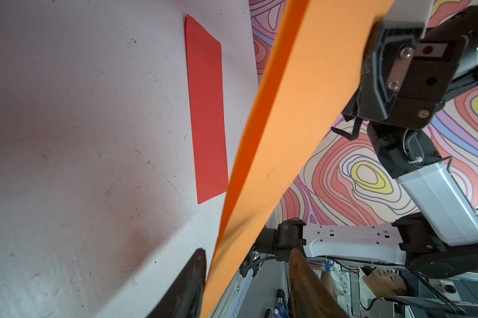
estimated depth of the red paper at 202,46	34 cm
sideways and up-down gripper shift to the red paper at 202,46	left: 8 cm, then up: 11 cm
